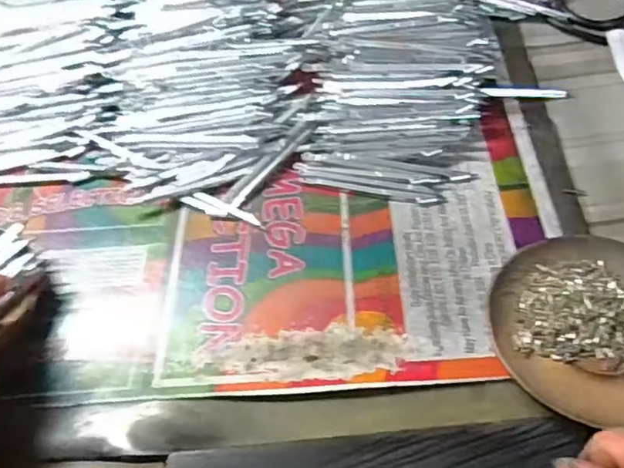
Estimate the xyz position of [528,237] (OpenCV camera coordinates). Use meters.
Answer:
(0.132, 0.002, 0.359)

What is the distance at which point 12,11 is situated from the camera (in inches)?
20.23

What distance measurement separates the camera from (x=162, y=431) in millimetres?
305

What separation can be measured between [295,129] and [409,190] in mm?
92

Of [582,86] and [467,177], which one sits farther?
[582,86]

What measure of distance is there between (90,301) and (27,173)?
0.130 metres

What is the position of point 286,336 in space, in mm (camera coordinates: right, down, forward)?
(-14, 57, 332)

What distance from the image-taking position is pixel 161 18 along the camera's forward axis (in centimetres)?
47.4

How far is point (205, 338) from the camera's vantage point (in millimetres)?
337

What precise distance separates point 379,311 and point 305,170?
0.118m

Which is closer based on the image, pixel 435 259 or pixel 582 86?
pixel 435 259

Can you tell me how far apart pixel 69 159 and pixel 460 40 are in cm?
28.8

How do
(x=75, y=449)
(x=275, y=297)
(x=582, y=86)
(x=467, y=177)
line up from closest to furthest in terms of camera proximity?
1. (x=75, y=449)
2. (x=275, y=297)
3. (x=467, y=177)
4. (x=582, y=86)

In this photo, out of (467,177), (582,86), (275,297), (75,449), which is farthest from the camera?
(582,86)

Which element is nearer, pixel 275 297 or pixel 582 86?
pixel 275 297

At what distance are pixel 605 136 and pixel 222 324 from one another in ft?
0.946

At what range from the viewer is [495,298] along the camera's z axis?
321 millimetres

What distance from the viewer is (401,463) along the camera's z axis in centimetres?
27.7

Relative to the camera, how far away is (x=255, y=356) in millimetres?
325

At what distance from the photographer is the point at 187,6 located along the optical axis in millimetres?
487

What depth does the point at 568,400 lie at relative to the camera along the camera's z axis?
284mm

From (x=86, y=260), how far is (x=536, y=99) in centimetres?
33.0

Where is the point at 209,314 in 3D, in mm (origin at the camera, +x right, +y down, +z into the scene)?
(-59, 46, 348)
